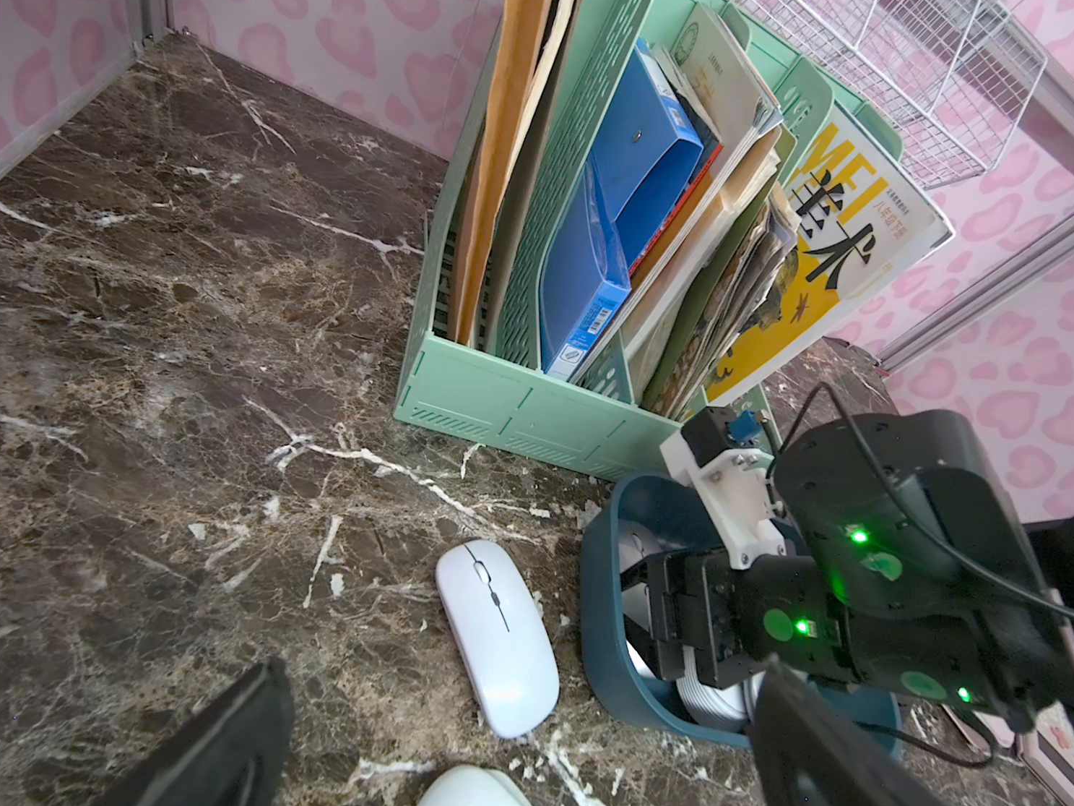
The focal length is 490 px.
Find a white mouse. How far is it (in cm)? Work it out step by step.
Location: (487, 602)
Endpoints: (460, 651), (541, 621)
Size in pixels = √((541 - 460)² + (651 - 621)²) = 86 px
Physical size ≈ 5.4 cm
Depth = focal length × physical size / size in pixels = 490 × 5.4 / 86 = 30.8 cm
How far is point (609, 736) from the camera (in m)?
0.32
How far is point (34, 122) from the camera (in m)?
0.43
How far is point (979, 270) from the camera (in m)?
0.78
